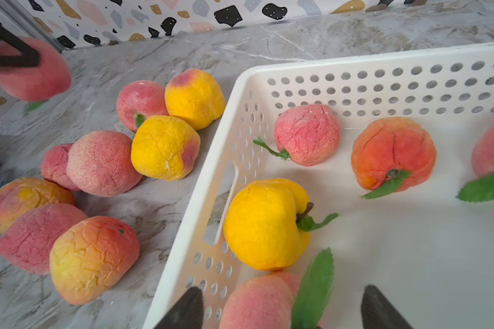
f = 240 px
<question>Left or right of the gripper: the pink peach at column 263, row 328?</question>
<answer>left</answer>
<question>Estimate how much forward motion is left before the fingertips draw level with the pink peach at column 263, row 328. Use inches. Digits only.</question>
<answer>0.9</answer>
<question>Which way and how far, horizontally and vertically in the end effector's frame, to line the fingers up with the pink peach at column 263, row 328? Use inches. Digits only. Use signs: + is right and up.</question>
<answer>-0.5, -2.1</answer>
